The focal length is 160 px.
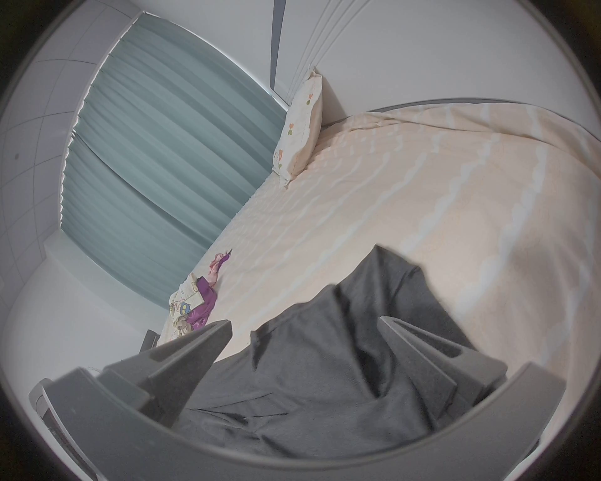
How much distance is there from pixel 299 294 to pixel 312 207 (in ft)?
0.632

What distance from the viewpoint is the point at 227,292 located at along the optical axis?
42.2cm

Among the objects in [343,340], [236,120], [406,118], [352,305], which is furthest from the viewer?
[236,120]

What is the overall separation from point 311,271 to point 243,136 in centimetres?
154.0

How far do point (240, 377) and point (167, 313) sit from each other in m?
3.072

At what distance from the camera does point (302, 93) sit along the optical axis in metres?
0.465

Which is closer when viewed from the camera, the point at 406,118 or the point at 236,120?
the point at 406,118

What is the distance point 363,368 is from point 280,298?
16.7 cm

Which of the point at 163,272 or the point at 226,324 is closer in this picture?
the point at 226,324

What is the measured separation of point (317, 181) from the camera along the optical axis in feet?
1.344

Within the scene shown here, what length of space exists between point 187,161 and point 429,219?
1.800 metres

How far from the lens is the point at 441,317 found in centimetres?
8.1

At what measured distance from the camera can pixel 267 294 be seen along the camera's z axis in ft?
0.915

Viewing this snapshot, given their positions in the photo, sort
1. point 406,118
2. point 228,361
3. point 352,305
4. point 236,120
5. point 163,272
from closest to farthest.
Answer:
1. point 352,305
2. point 228,361
3. point 406,118
4. point 236,120
5. point 163,272

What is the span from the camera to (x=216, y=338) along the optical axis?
0.074 m

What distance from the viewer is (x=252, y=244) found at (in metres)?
0.496

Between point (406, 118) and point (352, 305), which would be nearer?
point (352, 305)

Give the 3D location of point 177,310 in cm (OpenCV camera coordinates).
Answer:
(-37.9, 21.5, 40.4)

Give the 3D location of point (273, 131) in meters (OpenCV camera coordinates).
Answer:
(-0.244, -1.012, 1.323)

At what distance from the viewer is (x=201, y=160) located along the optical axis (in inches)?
50.71

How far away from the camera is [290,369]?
0.479ft

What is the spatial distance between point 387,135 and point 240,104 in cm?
147.0

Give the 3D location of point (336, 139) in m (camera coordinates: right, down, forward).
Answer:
(0.134, -0.366, 0.519)
